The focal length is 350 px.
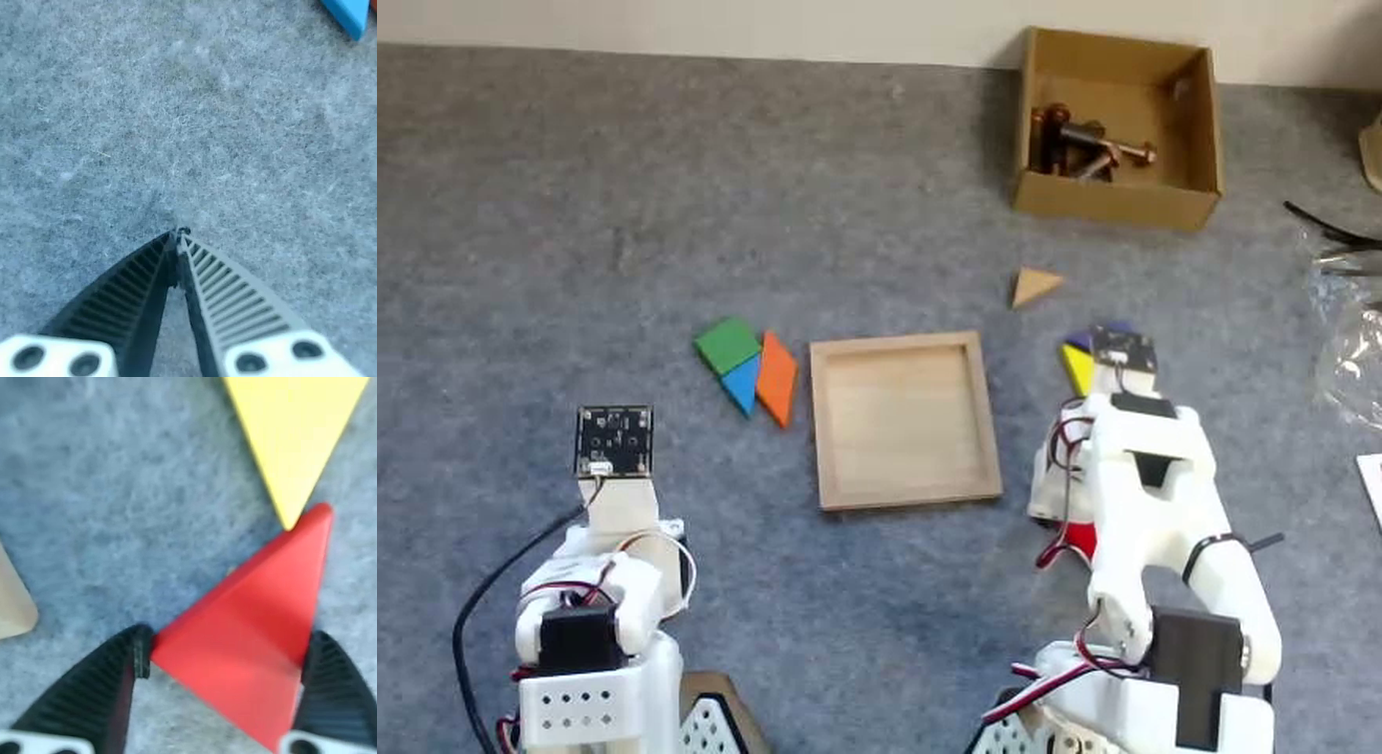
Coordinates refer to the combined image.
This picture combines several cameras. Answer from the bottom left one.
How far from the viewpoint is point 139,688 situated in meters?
0.124

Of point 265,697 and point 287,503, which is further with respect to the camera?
point 265,697

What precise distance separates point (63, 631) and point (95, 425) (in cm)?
6.5

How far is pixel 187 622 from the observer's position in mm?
105

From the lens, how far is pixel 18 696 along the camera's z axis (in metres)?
0.126

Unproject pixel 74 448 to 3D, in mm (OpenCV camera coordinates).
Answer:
(-29, -30, 90)

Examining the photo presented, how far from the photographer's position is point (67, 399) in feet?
0.278

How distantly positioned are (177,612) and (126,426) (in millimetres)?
56

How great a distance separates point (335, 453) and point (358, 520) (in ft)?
0.065

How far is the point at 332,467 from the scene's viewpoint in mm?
91

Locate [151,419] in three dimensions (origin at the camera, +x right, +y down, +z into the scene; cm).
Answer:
(-0.9, -3.5, 8.6)

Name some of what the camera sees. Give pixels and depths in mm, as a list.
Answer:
- red triangle (246, 627): 103 mm
- yellow triangle (296, 423): 80 mm

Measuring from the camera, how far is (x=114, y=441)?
0.291ft

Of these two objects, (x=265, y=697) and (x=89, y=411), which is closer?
(x=89, y=411)

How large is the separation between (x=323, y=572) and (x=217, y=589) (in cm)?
3.1

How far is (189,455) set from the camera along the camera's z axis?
0.295 feet

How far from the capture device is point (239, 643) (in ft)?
0.348
